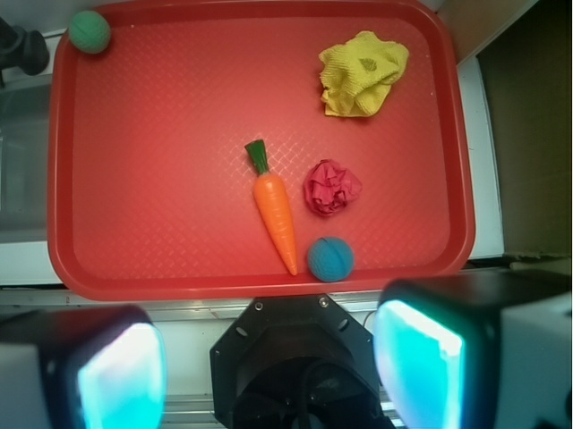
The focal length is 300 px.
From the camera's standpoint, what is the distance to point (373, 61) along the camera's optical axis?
25.3 centimetres

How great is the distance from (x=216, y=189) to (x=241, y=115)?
0.077 meters

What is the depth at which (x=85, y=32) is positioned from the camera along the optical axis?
0.859 ft

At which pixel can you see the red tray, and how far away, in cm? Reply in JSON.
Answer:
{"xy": [161, 161], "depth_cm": 28.3}

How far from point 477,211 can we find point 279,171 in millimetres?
212

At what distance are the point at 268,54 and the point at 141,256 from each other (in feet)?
0.775

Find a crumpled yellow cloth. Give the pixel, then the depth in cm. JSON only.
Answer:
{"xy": [363, 74], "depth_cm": 24.8}

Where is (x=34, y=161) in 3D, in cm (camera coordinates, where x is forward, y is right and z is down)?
(28.4, -24.3, -5.9)

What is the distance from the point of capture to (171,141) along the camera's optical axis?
0.285 metres

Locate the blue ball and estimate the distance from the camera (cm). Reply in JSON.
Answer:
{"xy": [330, 259], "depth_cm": 25.3}

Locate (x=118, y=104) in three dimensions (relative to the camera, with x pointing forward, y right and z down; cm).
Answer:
(28.6, -15.3, -11.4)

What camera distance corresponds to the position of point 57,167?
267 millimetres

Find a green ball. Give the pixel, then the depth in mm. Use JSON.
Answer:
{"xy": [90, 31], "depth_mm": 263}

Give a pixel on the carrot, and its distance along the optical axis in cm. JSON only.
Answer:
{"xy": [276, 208], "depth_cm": 26.3}

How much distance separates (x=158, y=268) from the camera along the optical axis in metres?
0.277

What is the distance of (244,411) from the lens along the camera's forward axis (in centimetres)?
18.9

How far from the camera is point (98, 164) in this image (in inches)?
11.06

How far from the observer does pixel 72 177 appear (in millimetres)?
279

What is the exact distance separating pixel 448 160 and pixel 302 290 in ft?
0.652
